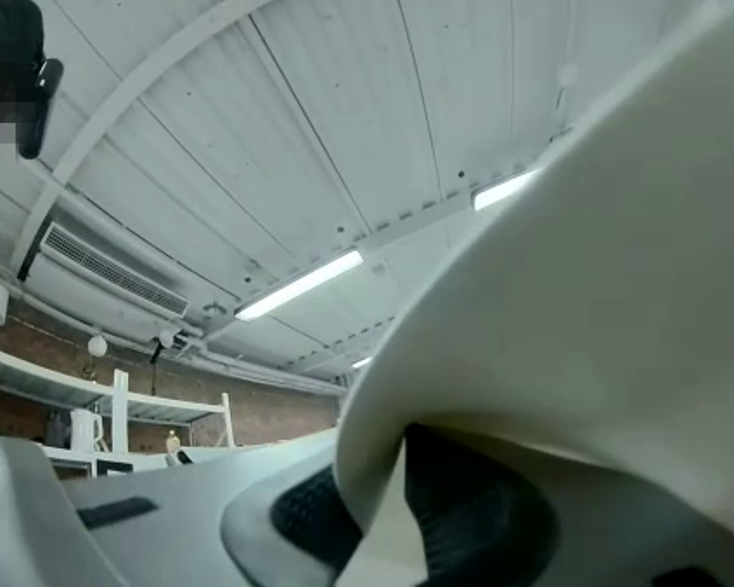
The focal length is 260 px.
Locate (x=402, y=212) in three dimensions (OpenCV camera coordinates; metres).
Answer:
(0.314, -0.739, 2.281)

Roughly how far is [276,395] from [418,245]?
3.159 meters

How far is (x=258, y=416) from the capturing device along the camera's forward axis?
131.11 inches

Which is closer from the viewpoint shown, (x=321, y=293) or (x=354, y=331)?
(x=321, y=293)

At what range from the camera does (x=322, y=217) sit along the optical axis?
209.6 cm

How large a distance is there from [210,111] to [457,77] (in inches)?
60.22

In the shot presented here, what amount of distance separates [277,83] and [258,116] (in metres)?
0.222

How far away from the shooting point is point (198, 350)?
2.494 meters

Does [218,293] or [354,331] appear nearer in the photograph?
[218,293]

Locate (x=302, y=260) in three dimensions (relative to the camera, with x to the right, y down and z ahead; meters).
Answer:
(-0.619, -0.312, 2.454)

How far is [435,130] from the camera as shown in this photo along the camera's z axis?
1671 mm

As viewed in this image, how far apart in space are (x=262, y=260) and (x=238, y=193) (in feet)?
2.408

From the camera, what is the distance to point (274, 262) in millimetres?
2365

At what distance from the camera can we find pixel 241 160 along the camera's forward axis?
1502 mm

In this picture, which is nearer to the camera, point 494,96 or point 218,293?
point 494,96

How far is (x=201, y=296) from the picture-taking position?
241.3cm

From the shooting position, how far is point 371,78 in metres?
1.289

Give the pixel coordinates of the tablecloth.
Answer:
(674,290)
